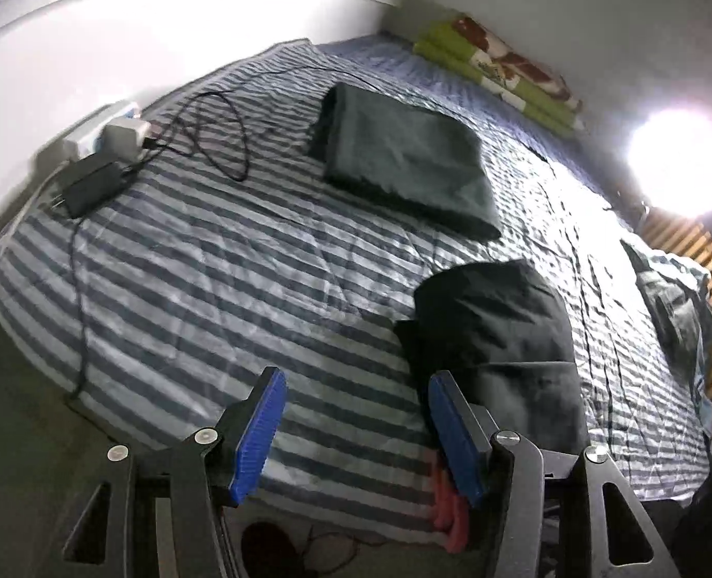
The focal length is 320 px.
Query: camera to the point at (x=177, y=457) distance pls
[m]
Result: Maybe 0.061 meters.
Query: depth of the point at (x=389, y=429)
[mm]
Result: Looks like 231 millimeters.
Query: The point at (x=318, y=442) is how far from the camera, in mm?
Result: 209 millimeters from the camera.
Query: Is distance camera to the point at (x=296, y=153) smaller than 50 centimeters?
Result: Yes
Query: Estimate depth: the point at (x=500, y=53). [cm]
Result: Its depth is about 104.0 centimeters.
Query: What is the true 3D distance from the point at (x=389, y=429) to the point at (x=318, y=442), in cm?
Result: They're about 5.7 centimeters apart.
